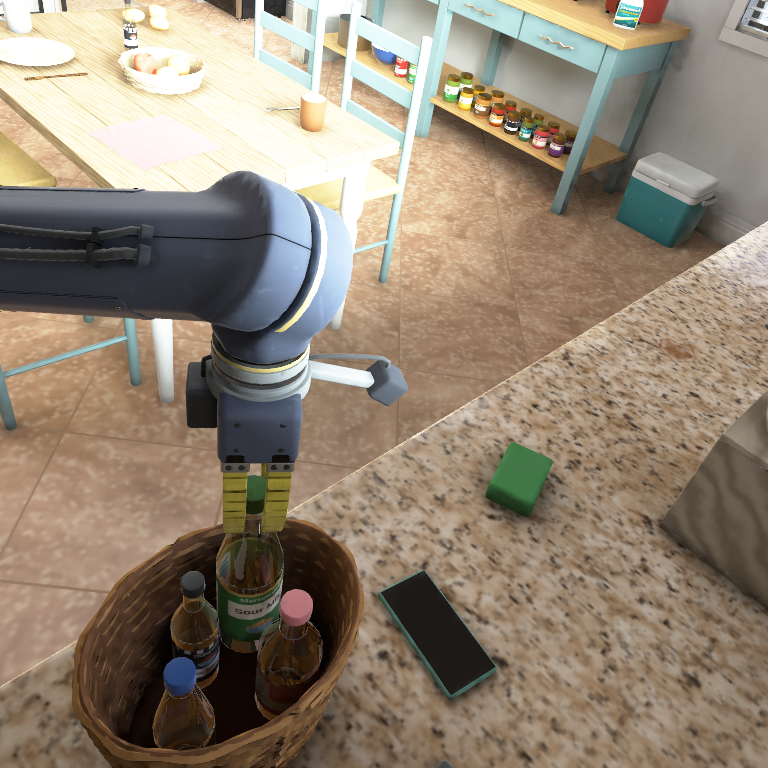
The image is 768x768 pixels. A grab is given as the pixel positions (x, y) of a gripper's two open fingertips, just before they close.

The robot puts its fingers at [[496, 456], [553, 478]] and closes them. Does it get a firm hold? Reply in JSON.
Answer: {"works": true}

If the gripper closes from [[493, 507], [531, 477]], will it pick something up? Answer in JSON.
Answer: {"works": false, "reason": "finger_hits_object"}

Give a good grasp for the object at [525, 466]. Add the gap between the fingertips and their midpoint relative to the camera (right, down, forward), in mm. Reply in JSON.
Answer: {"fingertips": [[489, 469], [546, 496]], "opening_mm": 87, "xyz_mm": [188, 140, 975]}

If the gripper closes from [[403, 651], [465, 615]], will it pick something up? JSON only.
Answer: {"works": true}

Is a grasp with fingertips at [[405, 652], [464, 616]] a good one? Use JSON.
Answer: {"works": true}

